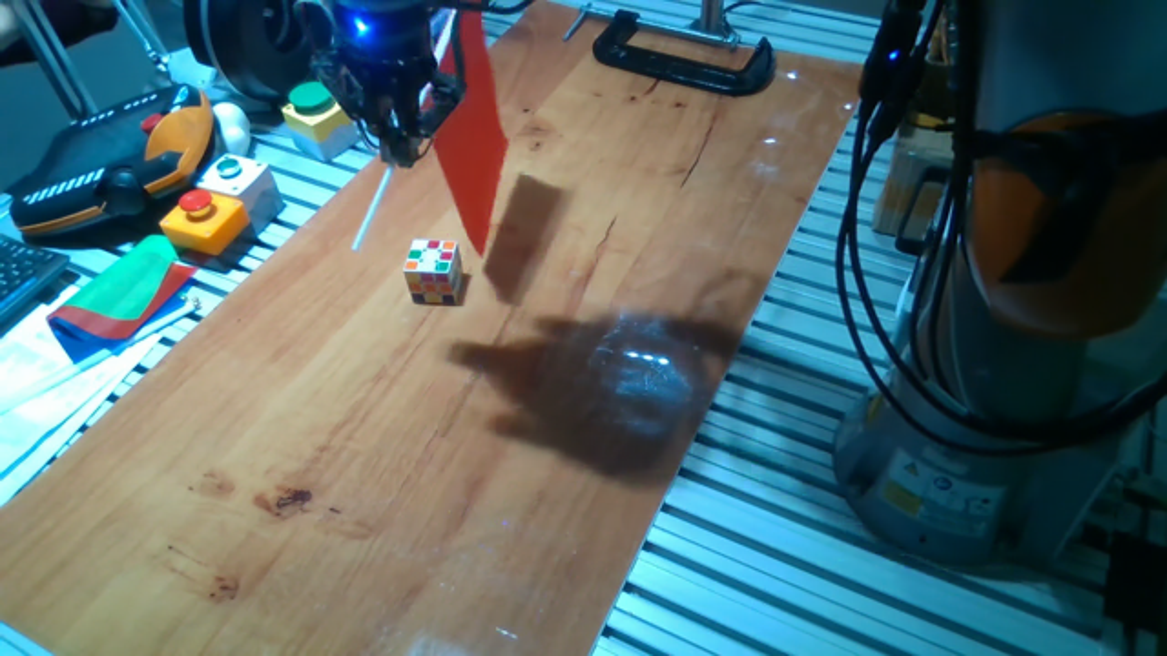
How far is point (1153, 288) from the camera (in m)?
0.48
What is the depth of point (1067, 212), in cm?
47.0
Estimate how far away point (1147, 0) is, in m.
0.42
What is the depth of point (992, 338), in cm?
53.7
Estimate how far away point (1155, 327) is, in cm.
50.0
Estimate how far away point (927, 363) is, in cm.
68.4
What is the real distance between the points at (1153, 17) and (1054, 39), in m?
0.04
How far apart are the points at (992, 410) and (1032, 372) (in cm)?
11.8
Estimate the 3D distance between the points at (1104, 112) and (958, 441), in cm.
31.0
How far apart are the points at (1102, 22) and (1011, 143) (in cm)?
7.3
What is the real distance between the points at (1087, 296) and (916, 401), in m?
0.22
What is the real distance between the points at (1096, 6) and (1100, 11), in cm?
0.4
